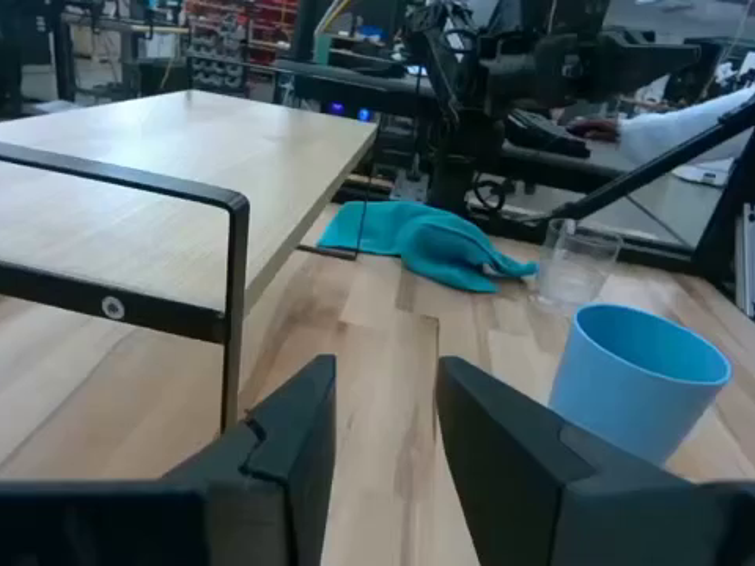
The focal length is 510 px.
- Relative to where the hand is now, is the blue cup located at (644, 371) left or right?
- Right.
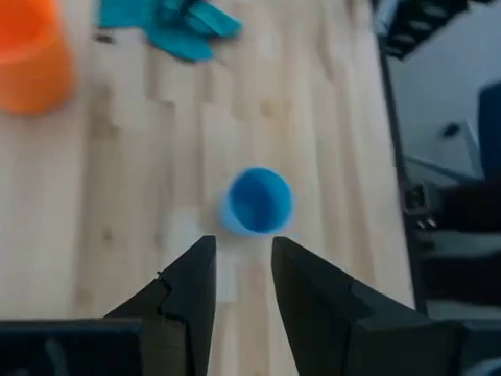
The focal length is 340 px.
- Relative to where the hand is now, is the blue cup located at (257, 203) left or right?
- Right.
